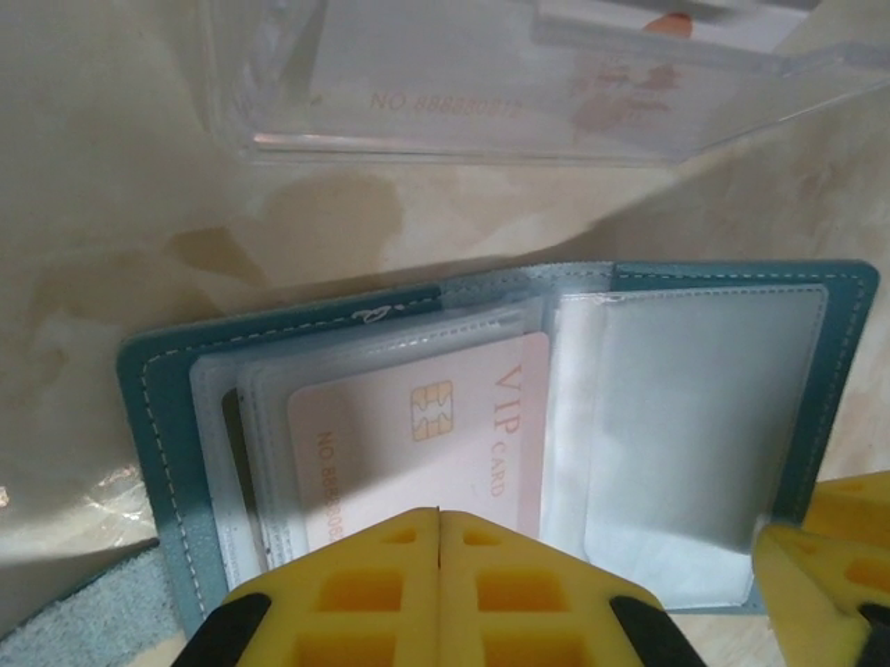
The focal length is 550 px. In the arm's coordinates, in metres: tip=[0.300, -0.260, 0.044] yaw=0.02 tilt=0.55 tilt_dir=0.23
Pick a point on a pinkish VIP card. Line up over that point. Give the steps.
Pinkish VIP card: pixel (417, 417)
Spot straight below the gripper: (398, 489)
Error right in the picture ≈ 0.004 m
Error up in the picture ≈ 0.014 m
Picture right, in the arm's axes = (cos(yaw), sin(yaw)) = (cos(0.02), sin(0.02)) = (1.000, 0.020)
Picture up, in the arm's axes = (-sin(yaw), cos(yaw)) = (-0.020, 1.000)
Move = error right × picture right + error up × picture up = 0.004 × (1.000, 0.020) + 0.014 × (-0.020, 1.000) = (0.004, 0.014) m
Target = tip + move = (0.300, -0.260) + (0.004, 0.014) = (0.304, -0.246) m
Length of the move = √(0.004² + 0.014²) = 0.015 m
Lined up before the move (within 0.02 m)? 0.015 < 0.02, so yes
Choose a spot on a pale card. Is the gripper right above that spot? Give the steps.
Pale card: pixel (417, 70)
Spot straight below the gripper: (398, 489)
Error right in the picture ≈ 0.012 m
Error up in the picture ≈ 0.076 m
Picture right, in the arm's axes = (cos(yaw), sin(yaw)) = (cos(0.02), sin(0.02)) = (1.000, 0.020)
Picture up, in the arm's axes = (-sin(yaw), cos(yaw)) = (-0.020, 1.000)
Move = error right × picture right + error up × picture up = 0.012 × (1.000, 0.020) + 0.076 × (-0.020, 1.000) = (0.010, 0.076) m
Target = tip + move = (0.300, -0.260) + (0.010, 0.076) = (0.310, -0.184) m
Length of the move = √(0.010² + 0.076²) = 0.077 m
Lined up (within 0.02 m)? 0.077 ≥ 0.02, so no
